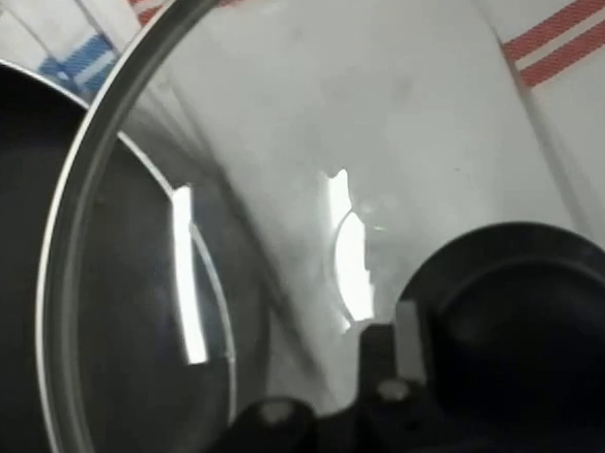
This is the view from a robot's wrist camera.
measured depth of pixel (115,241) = 22 cm
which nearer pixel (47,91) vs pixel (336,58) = pixel (47,91)
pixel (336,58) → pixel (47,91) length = 13 cm
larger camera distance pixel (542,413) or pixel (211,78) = pixel (211,78)
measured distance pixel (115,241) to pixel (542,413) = 13 cm
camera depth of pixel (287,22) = 37 cm
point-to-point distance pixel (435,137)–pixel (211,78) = 11 cm
